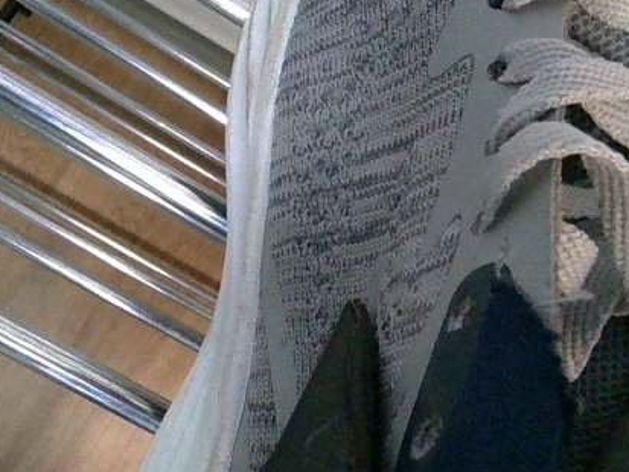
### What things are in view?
A grey knit shoe with laces, a rack of shiny metal bars, a wood-look floor and the dark tips of a gripper are in view.

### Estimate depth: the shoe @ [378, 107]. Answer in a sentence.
From the lens, the shoe @ [378, 107] is about 108mm away.

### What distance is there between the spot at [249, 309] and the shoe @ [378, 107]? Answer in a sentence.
The distance separating the spot at [249, 309] and the shoe @ [378, 107] is roughly 45mm.

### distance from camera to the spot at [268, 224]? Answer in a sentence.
In this image, the depth of the spot at [268, 224] is roughly 116mm.

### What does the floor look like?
The floor is brown and looks like wood.

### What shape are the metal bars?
The metal bars are long, straight and rod-like.

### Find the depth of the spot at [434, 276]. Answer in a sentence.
Relative to the camera, the spot at [434, 276] sits at a depth of 79mm.

